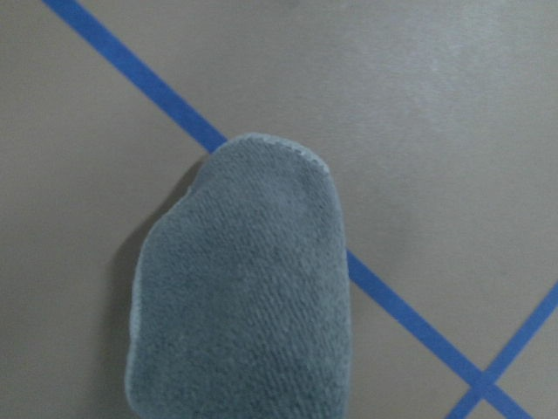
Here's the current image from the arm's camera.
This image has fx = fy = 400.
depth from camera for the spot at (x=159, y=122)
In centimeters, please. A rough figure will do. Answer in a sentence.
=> In this image, the depth of the spot at (x=159, y=122) is roughly 18 centimeters.
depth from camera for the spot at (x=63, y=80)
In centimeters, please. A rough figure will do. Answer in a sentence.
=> In this image, the depth of the spot at (x=63, y=80) is roughly 17 centimeters.
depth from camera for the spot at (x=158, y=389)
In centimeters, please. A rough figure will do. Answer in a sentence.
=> In this image, the depth of the spot at (x=158, y=389) is roughly 15 centimeters.
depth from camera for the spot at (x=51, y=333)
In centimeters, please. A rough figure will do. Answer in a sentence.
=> In this image, the depth of the spot at (x=51, y=333) is roughly 18 centimeters.
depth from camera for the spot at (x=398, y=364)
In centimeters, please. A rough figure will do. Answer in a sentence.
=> In this image, the depth of the spot at (x=398, y=364) is roughly 21 centimeters.
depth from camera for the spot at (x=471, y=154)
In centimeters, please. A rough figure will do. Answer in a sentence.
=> In this image, the depth of the spot at (x=471, y=154) is roughly 21 centimeters.
